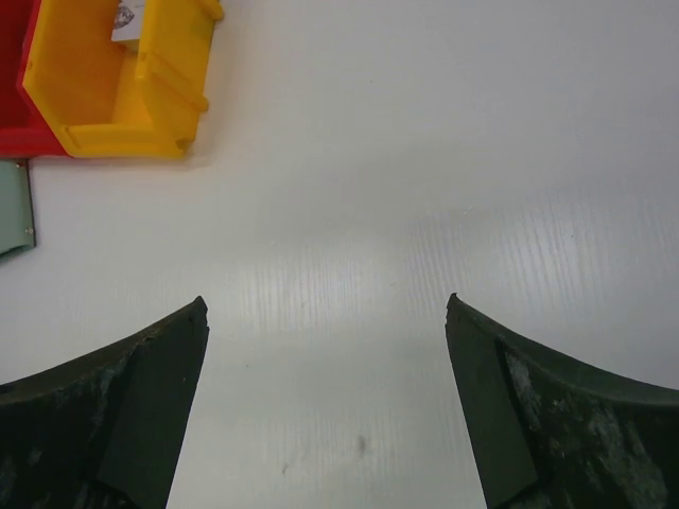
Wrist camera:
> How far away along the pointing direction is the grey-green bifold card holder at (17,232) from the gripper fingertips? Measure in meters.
Around 0.198 m.
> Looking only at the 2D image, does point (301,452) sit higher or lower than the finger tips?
Lower.
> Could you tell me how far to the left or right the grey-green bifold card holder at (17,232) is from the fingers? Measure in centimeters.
Left 30.9 cm.
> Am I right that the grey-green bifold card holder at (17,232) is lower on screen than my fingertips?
No.
